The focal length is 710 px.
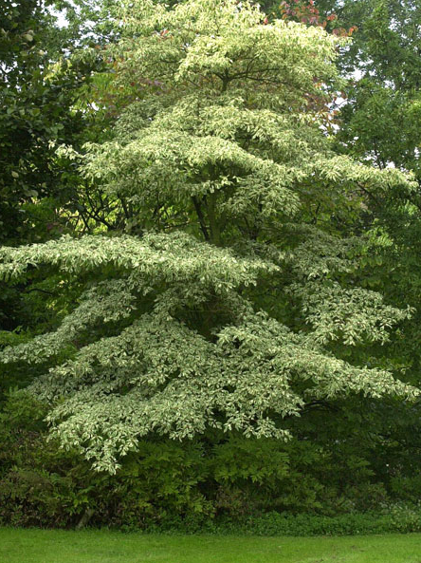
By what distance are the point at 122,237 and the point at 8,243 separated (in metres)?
2.23

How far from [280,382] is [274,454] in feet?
4.84

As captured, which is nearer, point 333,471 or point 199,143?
point 199,143

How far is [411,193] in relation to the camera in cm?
975

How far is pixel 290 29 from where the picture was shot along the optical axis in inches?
343

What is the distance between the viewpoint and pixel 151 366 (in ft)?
27.0

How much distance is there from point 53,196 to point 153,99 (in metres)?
2.20

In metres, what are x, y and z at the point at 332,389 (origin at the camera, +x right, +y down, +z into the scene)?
(1.30, 1.15, 7.60)

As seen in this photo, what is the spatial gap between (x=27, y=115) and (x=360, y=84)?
487 cm

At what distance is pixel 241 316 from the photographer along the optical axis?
848cm

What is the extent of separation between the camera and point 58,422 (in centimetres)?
938

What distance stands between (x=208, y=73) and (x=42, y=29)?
3.63 meters

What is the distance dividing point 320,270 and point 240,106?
2.36 m

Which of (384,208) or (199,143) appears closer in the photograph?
(199,143)

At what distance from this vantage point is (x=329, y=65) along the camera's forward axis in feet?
30.9

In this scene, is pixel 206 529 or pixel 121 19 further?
pixel 121 19

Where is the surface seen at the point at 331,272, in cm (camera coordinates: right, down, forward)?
(155, -12, 915)

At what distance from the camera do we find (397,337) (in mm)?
9626

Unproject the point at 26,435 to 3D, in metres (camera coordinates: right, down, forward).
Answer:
(-2.30, 1.92, 8.91)

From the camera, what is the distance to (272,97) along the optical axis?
940cm

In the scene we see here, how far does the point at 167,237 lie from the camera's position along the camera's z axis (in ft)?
27.1
